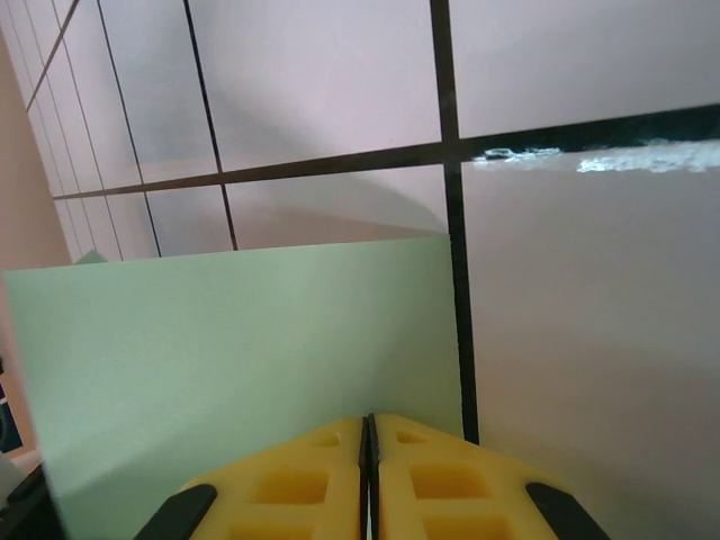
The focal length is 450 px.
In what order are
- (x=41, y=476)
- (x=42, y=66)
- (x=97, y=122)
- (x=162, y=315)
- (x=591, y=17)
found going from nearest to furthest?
(x=591, y=17)
(x=162, y=315)
(x=41, y=476)
(x=97, y=122)
(x=42, y=66)

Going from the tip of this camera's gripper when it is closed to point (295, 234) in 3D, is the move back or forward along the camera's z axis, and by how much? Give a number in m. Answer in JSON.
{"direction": "forward", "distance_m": 0.033}

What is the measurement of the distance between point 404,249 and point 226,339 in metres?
0.038

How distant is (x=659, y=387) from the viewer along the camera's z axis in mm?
62

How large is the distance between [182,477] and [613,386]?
0.276 feet

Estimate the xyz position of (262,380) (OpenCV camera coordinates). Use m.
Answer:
(-0.019, 0.021, 0.088)

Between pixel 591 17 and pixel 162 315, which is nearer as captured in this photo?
pixel 591 17

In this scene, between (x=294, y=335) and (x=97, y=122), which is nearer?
(x=294, y=335)

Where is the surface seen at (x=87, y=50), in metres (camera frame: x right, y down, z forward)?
(-0.152, -0.125, 0.245)

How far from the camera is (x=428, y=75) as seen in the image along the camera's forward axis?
0.078m

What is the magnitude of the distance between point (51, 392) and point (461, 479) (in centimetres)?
8.1

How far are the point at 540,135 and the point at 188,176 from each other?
14.8 centimetres

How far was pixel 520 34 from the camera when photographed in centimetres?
6.4

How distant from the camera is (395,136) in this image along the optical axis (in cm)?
8.8

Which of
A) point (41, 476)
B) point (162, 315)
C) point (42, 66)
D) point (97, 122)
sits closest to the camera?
point (162, 315)

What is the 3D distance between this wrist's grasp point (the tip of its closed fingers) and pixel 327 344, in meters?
0.023

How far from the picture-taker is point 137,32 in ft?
0.586

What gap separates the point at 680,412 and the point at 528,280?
0.090ft

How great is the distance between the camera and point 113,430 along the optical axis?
3.57 inches

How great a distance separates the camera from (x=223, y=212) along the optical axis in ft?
0.527

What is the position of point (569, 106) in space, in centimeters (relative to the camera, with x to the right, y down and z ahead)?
(2.9, -2.3, 6.1)

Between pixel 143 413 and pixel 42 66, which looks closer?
pixel 143 413

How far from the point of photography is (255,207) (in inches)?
5.52

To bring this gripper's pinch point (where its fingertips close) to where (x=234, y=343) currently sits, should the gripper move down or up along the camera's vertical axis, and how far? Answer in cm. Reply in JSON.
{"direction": "up", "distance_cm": 2.1}

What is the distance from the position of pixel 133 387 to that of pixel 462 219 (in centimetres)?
7.2

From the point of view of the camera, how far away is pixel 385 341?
87mm

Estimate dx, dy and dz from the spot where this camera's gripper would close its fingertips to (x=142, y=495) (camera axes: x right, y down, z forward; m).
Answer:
(-0.049, 0.013, 0.001)
